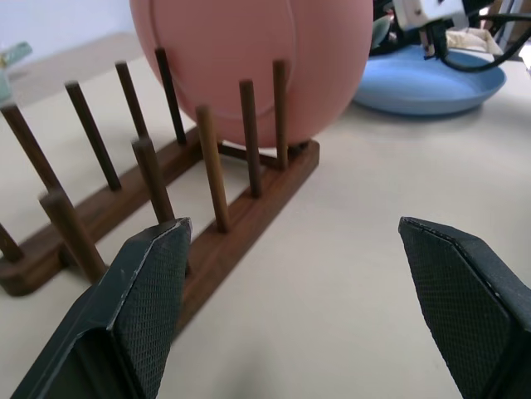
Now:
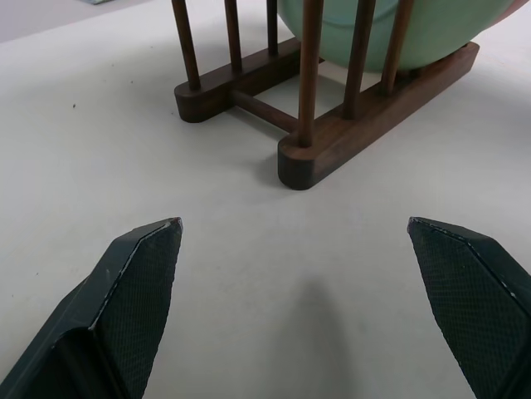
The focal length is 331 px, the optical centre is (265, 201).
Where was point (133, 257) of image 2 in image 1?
on the gripper
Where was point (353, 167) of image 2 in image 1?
[205, 314]
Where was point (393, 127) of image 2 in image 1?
[248, 249]
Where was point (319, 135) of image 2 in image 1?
hidden
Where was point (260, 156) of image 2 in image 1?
hidden
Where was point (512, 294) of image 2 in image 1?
on the gripper
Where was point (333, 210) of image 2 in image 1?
[180, 385]
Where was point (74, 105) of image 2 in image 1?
out of view
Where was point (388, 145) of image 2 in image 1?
[242, 275]
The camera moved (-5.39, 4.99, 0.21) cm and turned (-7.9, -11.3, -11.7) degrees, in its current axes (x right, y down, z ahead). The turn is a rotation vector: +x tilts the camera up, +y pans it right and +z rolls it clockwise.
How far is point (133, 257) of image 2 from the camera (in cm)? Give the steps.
Match in image 1: it moves with the camera, so can't triangulate
Depth by eye ≈ 7.1 cm
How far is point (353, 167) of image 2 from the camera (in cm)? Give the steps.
Match in image 1: (205, 314)
Lens distortion: small
Corrected for the turn = (205, 314) rotated by (7.9, 11.3, 11.7) degrees = (256, 256)
Parallax in x = 256 − 353 = -97 px
Pixels from centre = 256 − 265 = -9 px
Depth = (focal length × move right − pixels from centre × move ahead) ÷ parallax = (331 × (-5.39) − (-9) × 0.21) ÷ (-97) = (-1784.09 − (-1.89)) ÷ (-97) = -1782.2 ÷ (-97) = 18.4 cm
